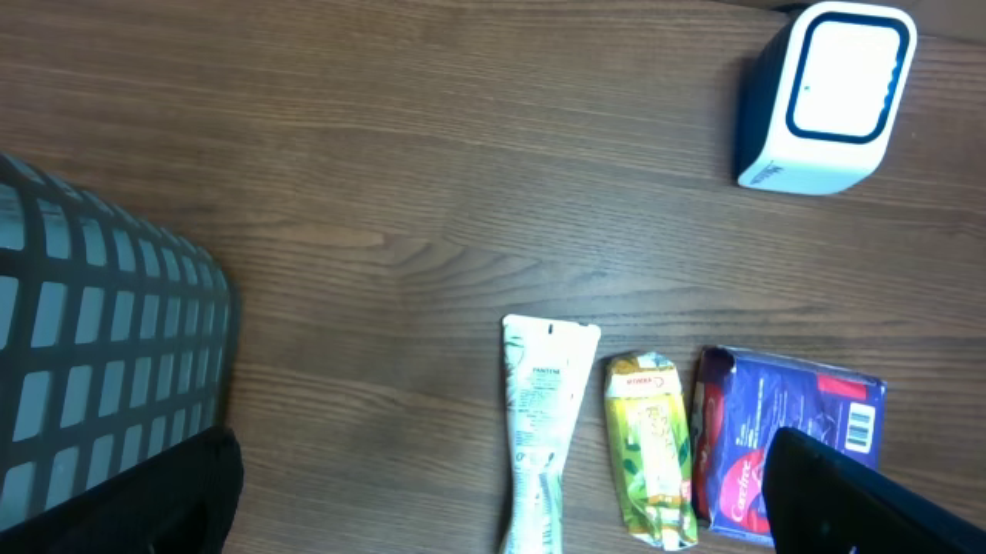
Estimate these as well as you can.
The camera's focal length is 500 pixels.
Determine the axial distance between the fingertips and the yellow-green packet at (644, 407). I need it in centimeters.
21.6
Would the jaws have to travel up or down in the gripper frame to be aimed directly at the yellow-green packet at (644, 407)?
down
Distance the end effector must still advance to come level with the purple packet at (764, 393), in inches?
8.3
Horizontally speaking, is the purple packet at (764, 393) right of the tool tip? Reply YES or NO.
YES
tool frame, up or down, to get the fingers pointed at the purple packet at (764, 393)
down
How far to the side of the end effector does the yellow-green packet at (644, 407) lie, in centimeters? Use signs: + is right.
10.9
